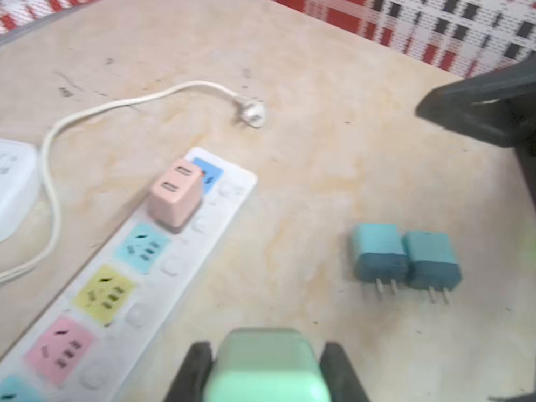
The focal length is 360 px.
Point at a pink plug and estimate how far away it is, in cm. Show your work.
Pixel: (177, 191)
Edges: (157, 220), (198, 166)
Span in pixels = √((198 - 157)² + (220 - 166)²) = 68 px
Physical span ≈ 5.3 cm
Depth = focal length × physical span / span in pixels = 360 × 5.3 / 68 = 28.1 cm
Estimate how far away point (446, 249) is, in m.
0.33
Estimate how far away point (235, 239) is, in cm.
34.7
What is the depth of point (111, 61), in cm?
50.7
